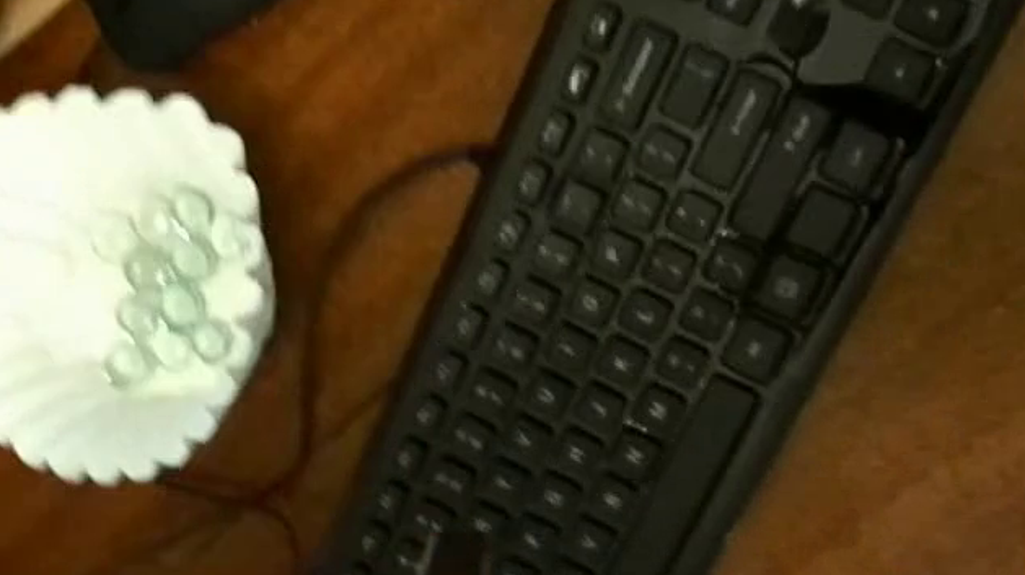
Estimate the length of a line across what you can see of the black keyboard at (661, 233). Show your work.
True span ≈ 13.5 cm
Opposite edges: (502, 148), (843, 331)
Span in the image = sqrt((843 - 502)^2 + (331 - 148)^2) = 387 px
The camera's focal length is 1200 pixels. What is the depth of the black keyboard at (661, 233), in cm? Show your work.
Depth = focal length * true span / span in the image = 1200 * 13.5 / 387 = 41.9 cm
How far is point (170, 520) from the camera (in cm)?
52.0
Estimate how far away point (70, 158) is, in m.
0.47
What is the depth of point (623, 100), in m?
0.41
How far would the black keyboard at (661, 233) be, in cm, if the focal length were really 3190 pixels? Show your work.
Depth = focal length * true span / span in the image = 3190 * 13.5 / 387 = 111.3 cm
